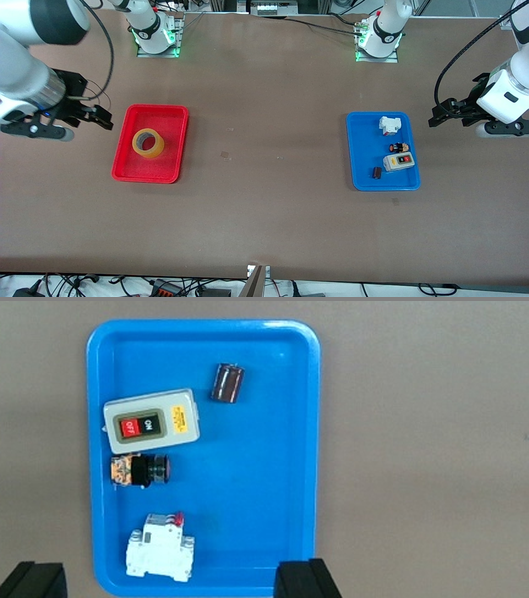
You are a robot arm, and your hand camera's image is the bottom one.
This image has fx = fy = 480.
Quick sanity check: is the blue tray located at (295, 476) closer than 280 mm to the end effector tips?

Nope

